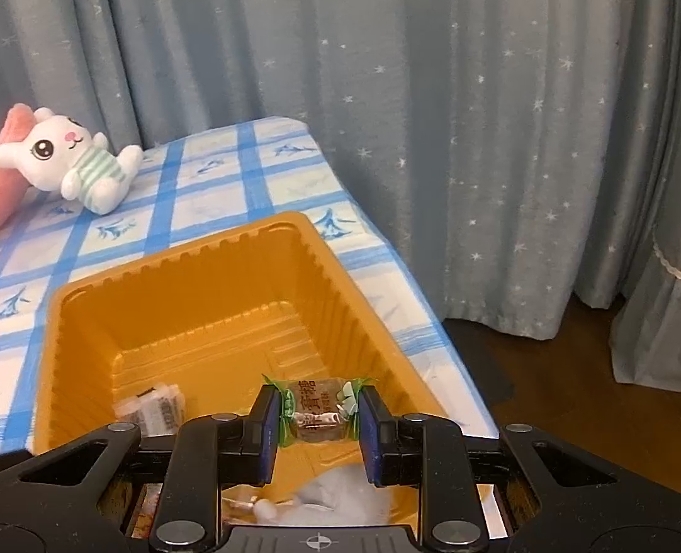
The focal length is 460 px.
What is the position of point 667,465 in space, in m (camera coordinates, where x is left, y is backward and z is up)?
(-0.826, -0.902, -0.466)

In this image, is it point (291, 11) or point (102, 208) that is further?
point (291, 11)

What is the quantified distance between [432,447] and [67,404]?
25.4 centimetres

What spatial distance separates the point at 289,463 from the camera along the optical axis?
0.265 m

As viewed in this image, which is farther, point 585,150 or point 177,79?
point 585,150

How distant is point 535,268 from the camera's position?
3.693ft

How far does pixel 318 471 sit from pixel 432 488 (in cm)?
20.8

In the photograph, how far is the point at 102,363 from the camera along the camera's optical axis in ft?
1.063

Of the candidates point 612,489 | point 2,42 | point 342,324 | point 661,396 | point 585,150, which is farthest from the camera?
point 661,396

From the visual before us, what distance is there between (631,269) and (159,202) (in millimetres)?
1260

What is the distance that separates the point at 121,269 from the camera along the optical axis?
13.10 inches

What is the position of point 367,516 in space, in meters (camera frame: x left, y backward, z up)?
(-0.011, -0.158, -0.088)

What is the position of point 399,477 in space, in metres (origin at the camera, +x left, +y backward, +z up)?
(-0.013, -0.092, -0.042)

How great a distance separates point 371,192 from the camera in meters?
0.927

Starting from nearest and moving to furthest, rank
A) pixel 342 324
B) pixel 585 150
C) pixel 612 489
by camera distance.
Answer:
pixel 612 489, pixel 342 324, pixel 585 150

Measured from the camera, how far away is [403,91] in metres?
0.801

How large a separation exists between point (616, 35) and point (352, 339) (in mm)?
906

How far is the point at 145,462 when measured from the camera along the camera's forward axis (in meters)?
0.081

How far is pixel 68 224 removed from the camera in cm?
53.7

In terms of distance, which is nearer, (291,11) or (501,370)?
(291,11)

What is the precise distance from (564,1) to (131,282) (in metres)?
0.911

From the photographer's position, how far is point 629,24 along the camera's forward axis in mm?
796

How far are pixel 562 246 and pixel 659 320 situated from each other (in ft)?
1.067
